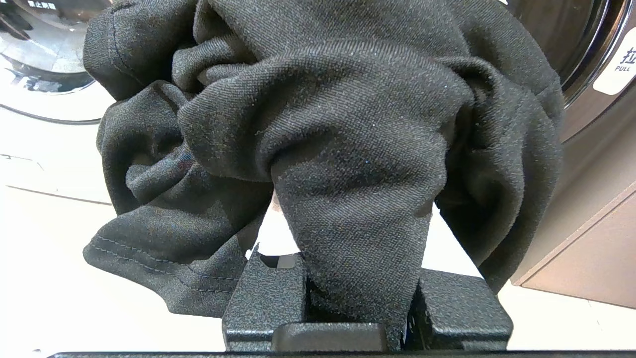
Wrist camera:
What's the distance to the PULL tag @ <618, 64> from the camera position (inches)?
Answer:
About 16.8 inches from the camera.
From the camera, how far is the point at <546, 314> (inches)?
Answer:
The camera is 30.6 inches from the point at <546, 314>.
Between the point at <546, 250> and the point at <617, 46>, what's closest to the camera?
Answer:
The point at <617, 46> is closer.
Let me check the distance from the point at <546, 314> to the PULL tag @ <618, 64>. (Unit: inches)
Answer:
Around 24.3 inches.
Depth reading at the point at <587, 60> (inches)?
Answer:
Estimated at 16.9 inches.
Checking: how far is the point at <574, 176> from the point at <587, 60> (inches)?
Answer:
It's about 10.6 inches.
